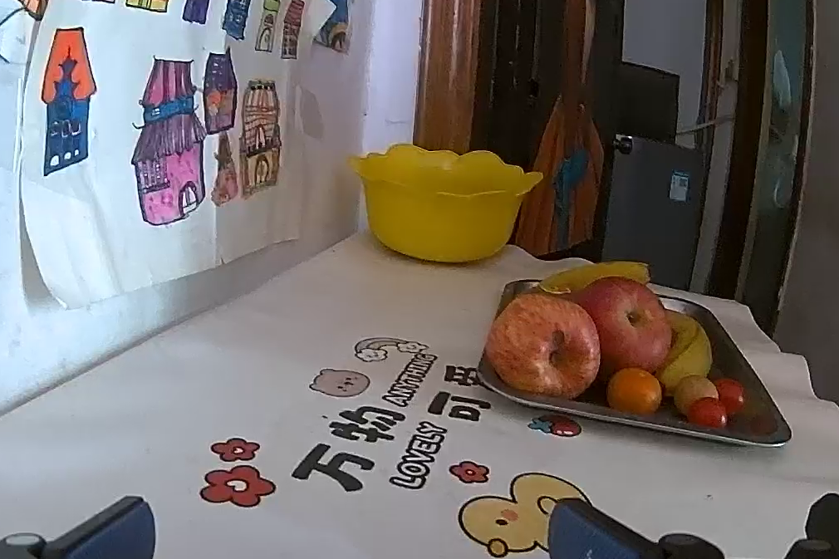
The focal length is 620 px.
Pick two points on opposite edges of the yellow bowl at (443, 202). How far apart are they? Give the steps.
Real size ≈ 16.6 cm
Opposite edges: (364, 198), (518, 212)
Apparent size = √((518 − 364)² + (212 − 198)²) = 155 px
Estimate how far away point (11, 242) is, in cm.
26.4
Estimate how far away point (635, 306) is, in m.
0.351
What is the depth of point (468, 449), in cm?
28.9
